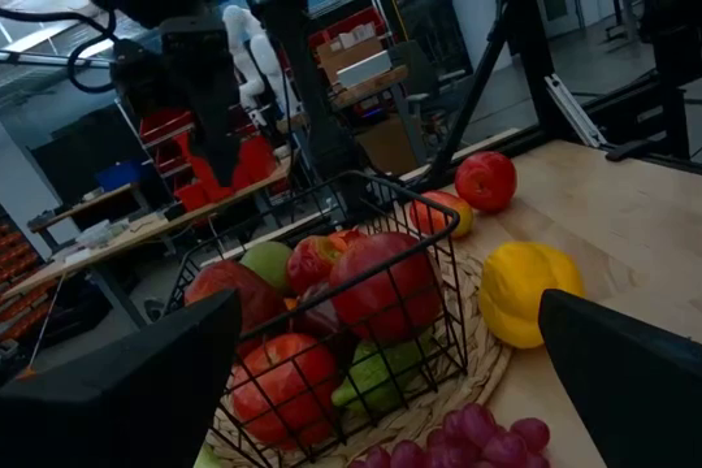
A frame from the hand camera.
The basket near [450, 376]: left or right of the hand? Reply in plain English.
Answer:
I'm going with right.
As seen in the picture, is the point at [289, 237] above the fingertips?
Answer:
Yes.
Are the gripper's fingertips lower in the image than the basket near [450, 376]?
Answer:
No.
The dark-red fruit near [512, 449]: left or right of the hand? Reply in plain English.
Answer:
I'm going with right.
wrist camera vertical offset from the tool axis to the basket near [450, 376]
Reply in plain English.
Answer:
154 mm down in the tool frame.
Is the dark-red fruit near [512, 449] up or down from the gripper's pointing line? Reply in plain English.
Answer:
Move the gripper down.
